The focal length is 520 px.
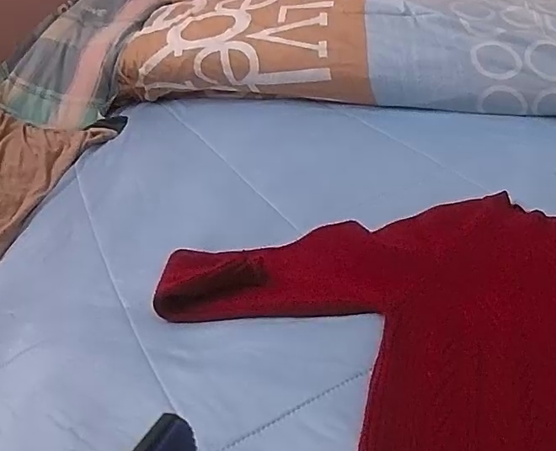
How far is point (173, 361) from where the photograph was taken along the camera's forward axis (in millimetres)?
518

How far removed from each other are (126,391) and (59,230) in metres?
0.377

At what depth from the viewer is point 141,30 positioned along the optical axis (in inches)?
44.28

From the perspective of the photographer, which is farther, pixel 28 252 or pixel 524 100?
pixel 524 100

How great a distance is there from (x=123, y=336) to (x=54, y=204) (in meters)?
0.399

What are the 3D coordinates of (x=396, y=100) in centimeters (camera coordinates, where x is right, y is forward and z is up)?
(21.0, 91.3, 23.1)

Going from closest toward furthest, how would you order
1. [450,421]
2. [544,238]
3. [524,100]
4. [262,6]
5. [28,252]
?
1. [450,421]
2. [544,238]
3. [28,252]
4. [524,100]
5. [262,6]

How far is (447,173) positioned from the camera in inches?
28.39

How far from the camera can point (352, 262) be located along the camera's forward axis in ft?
1.911

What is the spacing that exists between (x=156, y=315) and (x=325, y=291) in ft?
0.652

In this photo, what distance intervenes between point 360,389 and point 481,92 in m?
0.617

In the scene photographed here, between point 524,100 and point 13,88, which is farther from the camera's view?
point 13,88

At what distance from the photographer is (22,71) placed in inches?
44.16

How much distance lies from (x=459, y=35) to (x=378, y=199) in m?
0.398

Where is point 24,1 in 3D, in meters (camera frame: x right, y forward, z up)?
(-0.696, 1.155, 0.579)

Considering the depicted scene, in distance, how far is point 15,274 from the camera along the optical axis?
69.9 cm

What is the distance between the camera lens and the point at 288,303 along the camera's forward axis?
54.9 centimetres

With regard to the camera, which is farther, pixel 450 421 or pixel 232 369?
pixel 232 369

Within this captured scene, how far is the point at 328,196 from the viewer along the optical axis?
28.62 inches

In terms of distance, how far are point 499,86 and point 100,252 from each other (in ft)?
2.312

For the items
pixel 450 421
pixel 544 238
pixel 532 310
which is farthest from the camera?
pixel 544 238

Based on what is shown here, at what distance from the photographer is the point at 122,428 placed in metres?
0.456

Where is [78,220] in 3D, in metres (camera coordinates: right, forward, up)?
(-0.325, 0.795, 0.013)
